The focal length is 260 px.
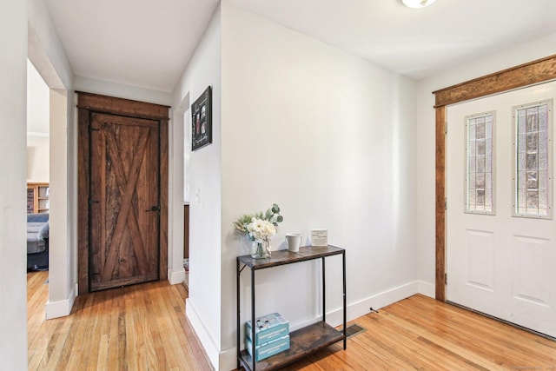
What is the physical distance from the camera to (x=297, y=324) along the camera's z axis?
2090 mm

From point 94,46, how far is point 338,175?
2.50 meters

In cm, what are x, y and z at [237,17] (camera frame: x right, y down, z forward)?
(-28, -118, 182)

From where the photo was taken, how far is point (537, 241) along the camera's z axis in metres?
2.25

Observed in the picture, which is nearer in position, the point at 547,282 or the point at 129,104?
the point at 547,282

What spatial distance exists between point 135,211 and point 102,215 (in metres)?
0.35

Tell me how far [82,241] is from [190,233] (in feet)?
4.87

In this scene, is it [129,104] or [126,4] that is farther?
[129,104]

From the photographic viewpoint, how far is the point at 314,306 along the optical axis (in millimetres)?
2199

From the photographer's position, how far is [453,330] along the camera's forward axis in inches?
89.4

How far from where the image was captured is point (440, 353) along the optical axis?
1.96 meters

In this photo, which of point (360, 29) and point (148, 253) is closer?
point (360, 29)

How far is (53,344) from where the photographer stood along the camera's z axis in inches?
80.7

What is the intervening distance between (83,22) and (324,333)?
120 inches

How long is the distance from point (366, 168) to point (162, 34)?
2.17 metres

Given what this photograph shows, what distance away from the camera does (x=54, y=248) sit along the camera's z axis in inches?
98.9

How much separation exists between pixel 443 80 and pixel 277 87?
6.78ft

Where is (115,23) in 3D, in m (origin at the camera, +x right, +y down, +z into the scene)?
(-1.26, -1.25, 2.01)

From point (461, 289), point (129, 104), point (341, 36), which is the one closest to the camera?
point (341, 36)

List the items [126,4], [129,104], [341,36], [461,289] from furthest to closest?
[129,104] → [461,289] → [341,36] → [126,4]

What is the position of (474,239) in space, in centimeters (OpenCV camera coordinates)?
(200, 55, 263)

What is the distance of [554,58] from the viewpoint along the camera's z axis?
2.13 meters

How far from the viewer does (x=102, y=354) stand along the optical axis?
193cm
